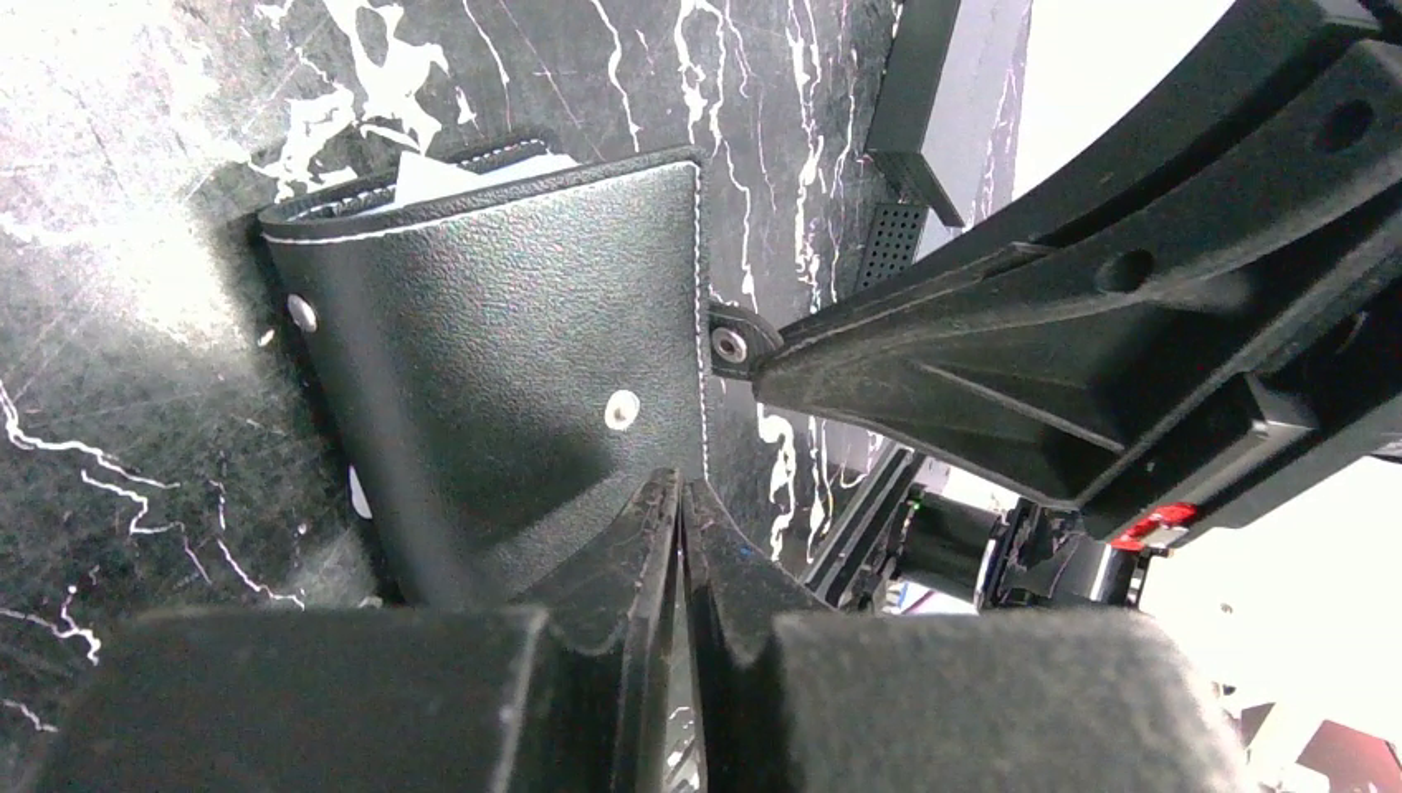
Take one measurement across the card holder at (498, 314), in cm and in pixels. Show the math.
Actual size ≈ 8.0 cm
Opposite edges: (326, 398), (707, 366)
Apparent size = √((707 − 326)² + (398 − 366)²) = 382 px
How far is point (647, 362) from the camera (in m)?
0.155
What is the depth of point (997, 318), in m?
0.138
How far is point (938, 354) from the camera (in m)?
0.153
